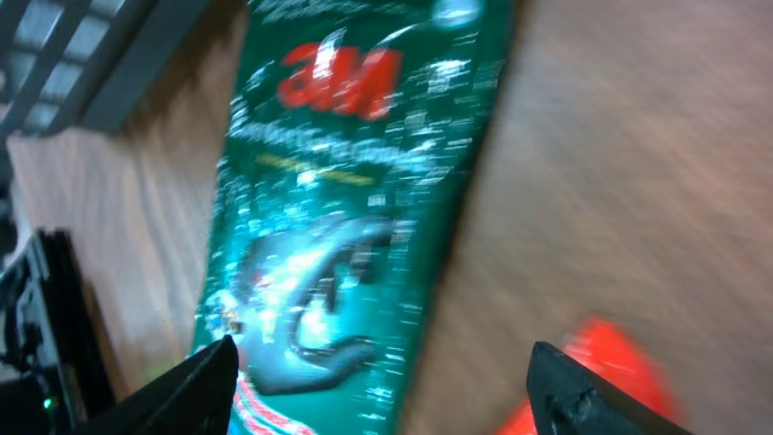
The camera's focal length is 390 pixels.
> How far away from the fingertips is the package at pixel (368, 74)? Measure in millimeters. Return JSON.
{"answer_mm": 125}
